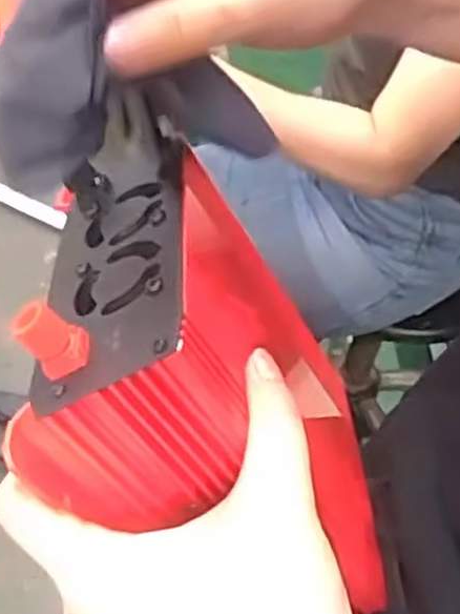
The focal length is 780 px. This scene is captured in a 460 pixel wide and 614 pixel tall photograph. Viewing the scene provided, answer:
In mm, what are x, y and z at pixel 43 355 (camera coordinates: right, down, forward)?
(-61, 16, 250)

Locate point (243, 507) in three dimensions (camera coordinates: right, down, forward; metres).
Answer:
(0.004, 0.064, 0.246)

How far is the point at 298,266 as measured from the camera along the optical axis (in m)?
0.962

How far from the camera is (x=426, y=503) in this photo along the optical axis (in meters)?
0.301

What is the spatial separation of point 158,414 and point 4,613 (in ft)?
1.152

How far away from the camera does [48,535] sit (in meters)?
0.241

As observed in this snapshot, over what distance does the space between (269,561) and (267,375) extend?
0.061m

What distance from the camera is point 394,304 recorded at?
3.111ft

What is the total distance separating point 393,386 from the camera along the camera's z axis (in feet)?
4.480

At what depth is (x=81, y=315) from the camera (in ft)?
0.888

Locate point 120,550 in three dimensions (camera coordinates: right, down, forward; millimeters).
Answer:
(-35, 77, 240)

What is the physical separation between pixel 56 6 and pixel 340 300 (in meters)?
0.738

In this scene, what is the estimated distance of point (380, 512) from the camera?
0.342 metres

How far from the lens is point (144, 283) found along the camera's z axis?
0.265 m

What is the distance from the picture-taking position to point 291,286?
0.957m

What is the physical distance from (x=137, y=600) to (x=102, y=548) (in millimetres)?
20
